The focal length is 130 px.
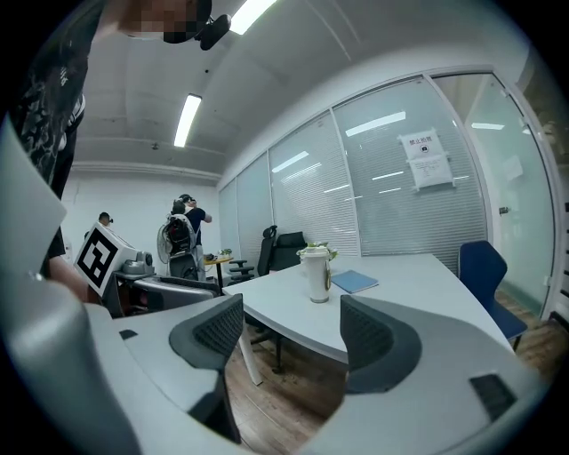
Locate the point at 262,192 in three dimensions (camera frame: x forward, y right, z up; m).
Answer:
(2.151, -0.399, 0.631)

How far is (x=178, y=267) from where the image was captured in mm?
1099

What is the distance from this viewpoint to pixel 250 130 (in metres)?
2.48

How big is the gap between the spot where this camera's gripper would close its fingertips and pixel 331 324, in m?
0.32

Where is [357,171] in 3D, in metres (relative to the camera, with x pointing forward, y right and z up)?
(1.138, 0.679, 0.571)

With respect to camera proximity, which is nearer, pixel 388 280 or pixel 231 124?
pixel 388 280

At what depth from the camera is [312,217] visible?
150.3cm

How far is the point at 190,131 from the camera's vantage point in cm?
238.4

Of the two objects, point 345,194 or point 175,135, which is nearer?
point 345,194

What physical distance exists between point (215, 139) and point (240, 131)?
0.76m

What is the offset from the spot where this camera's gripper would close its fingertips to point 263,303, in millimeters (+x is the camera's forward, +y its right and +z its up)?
(385, -85, -237)

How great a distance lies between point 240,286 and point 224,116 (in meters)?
3.50

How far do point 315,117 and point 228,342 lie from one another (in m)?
2.06

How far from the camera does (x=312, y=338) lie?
27.5 cm

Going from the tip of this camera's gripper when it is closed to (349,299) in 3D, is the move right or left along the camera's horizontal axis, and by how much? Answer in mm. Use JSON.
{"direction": "right", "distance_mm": 50}

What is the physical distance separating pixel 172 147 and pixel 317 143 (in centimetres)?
344.2

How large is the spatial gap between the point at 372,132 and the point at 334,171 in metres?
0.55

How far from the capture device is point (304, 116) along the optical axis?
152.8cm

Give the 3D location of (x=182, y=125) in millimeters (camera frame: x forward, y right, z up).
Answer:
(1567, -1748, 1762)

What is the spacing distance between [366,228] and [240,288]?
1116 millimetres

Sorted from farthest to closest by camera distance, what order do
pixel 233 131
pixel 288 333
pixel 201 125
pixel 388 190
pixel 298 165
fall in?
pixel 233 131 → pixel 201 125 → pixel 298 165 → pixel 388 190 → pixel 288 333

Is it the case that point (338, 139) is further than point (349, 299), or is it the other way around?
point (338, 139)

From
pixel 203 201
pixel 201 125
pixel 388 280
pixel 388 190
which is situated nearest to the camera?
pixel 388 280

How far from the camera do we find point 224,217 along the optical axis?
129.17 inches

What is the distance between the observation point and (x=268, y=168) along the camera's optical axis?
79.74 inches

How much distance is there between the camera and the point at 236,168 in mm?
2834

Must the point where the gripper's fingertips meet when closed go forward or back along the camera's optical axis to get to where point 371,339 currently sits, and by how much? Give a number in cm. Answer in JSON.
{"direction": "back", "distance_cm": 5.5}
